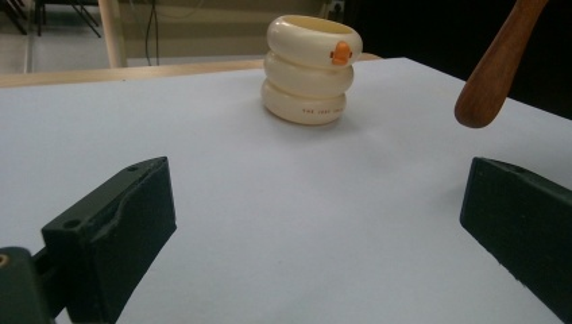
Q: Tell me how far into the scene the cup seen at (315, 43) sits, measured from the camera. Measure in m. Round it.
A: 0.28 m
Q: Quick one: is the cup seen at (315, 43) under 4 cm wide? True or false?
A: False
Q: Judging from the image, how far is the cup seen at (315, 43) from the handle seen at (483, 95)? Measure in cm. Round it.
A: 15 cm
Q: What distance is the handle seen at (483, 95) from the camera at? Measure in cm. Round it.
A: 21 cm
